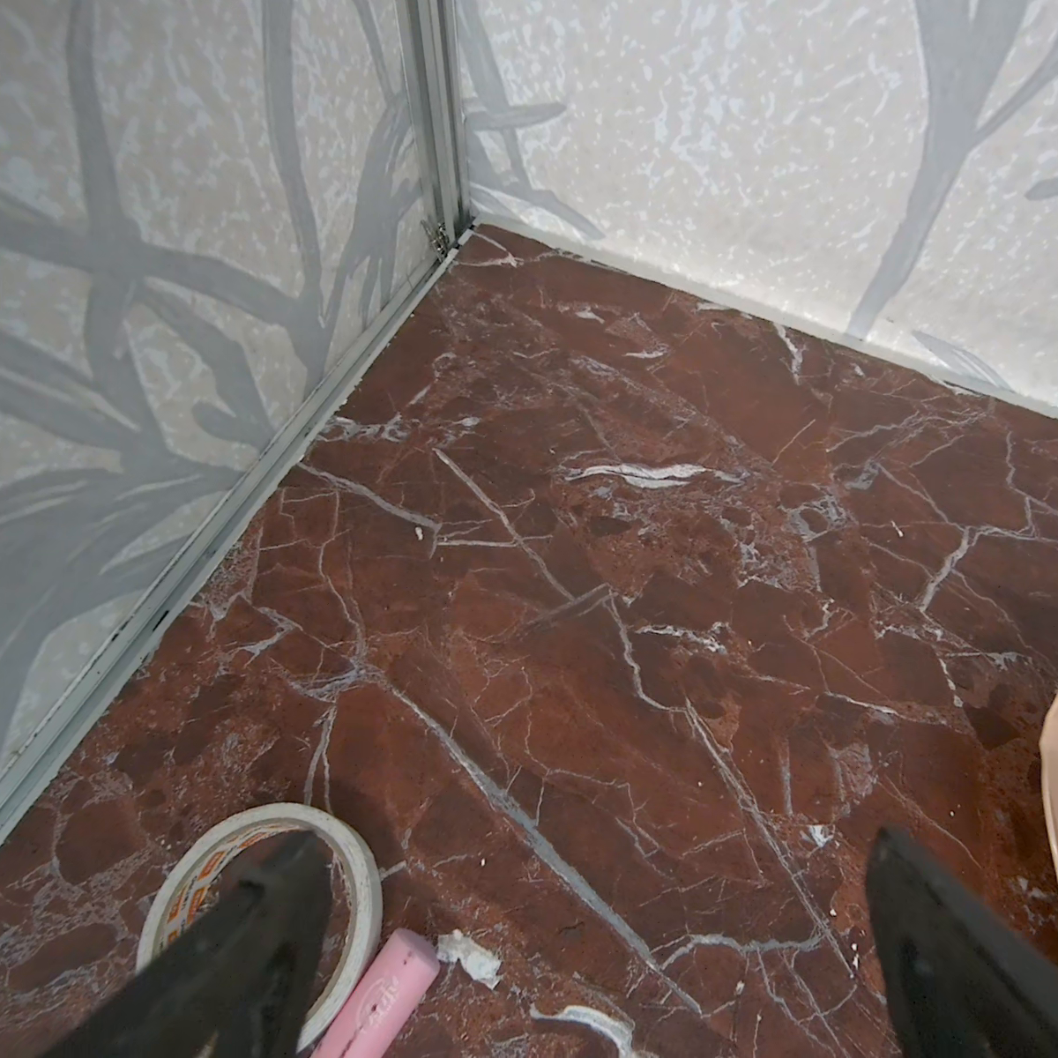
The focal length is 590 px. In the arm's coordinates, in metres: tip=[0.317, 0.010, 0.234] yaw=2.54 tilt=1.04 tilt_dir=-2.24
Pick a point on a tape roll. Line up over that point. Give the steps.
Tape roll: at (365, 894)
Where the gripper would land: (537, 915)
Error right in the picture ≈ -0.076 m
Error up in the picture ≈ 0.007 m
Picture right, in the arm's axes = (cos(yaw), sin(yaw)) = (cos(2.54), sin(2.54)) = (-0.824, 0.566)
Picture up, in the arm's axes = (-sin(yaw), cos(yaw)) = (-0.566, -0.824)
Move = error right · picture right + error up · picture up = -0.076 · (-0.824, 0.566) + 0.007 · (-0.566, -0.824) = (0.059, -0.049) m
New position = tip + move = (0.317, 0.010) + (0.059, -0.049) = (0.376, -0.039) m
Length of the move = √(0.059² + (-0.049)²) = 0.077 m
Lined up to begin with (within 0.02 m)? 0.077 ≥ 0.02, so no
